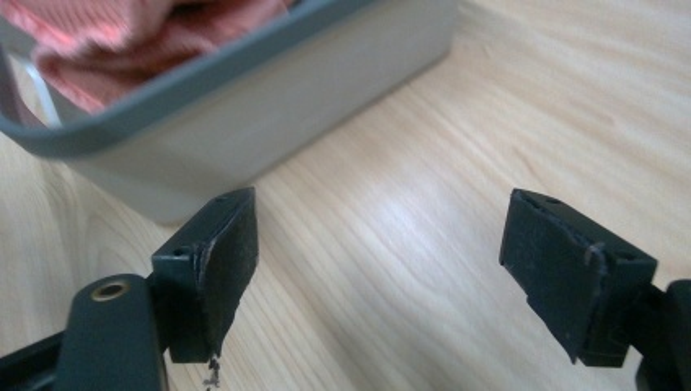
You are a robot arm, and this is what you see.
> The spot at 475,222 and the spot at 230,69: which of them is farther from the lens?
spot at 475,222
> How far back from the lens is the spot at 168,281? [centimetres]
6.6
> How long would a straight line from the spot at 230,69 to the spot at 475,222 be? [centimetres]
14.0
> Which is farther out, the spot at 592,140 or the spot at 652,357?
spot at 592,140
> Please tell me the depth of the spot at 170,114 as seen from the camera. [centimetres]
14.5
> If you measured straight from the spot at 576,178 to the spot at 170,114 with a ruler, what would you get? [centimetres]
20.6
